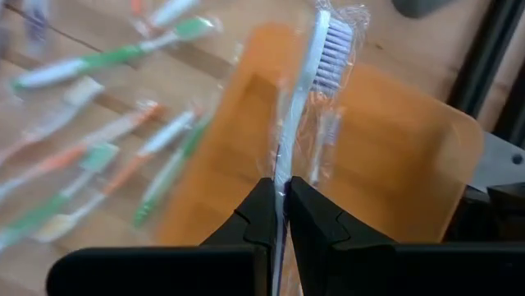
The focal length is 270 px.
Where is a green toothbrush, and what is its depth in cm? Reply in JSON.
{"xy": [168, 173], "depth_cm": 24.1}
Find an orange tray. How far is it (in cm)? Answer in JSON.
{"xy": [411, 142], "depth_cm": 25.1}
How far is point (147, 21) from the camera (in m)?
0.243
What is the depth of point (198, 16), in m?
0.247
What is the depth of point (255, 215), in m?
0.073
